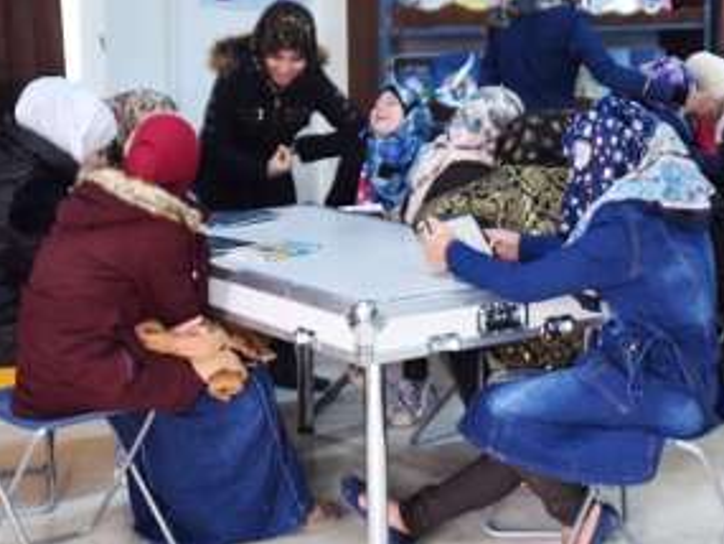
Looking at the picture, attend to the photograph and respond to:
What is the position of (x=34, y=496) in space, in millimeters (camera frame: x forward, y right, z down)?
(4670, -940, 644)

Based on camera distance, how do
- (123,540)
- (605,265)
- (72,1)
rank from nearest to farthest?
(605,265), (123,540), (72,1)

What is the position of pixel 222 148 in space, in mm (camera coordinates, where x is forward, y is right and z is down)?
(5348, -464, -410)

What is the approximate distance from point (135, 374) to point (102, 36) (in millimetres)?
2773

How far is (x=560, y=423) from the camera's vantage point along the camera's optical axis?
11.9 feet

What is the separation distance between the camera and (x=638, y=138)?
3675 mm

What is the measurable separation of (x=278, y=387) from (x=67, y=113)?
5.46 feet

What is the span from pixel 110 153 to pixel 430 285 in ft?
4.65

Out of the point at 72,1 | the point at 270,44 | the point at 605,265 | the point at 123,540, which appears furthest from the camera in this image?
the point at 72,1

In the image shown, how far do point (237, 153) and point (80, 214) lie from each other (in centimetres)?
153

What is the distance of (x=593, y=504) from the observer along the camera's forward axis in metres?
3.92

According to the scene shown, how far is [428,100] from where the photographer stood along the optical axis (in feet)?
21.4

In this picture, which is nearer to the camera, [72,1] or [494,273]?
[494,273]

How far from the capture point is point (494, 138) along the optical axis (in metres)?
4.35

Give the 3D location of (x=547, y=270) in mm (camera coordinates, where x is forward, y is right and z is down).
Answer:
(3562, 411, -3)

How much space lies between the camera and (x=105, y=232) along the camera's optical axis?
3830 millimetres

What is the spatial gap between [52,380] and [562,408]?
1189 mm

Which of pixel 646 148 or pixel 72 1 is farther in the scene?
pixel 72 1

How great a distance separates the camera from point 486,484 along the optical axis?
404 cm

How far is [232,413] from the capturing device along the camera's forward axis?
4.12 meters

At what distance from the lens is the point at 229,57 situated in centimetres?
541

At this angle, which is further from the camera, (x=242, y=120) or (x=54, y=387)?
(x=242, y=120)

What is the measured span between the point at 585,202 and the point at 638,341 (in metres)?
0.38
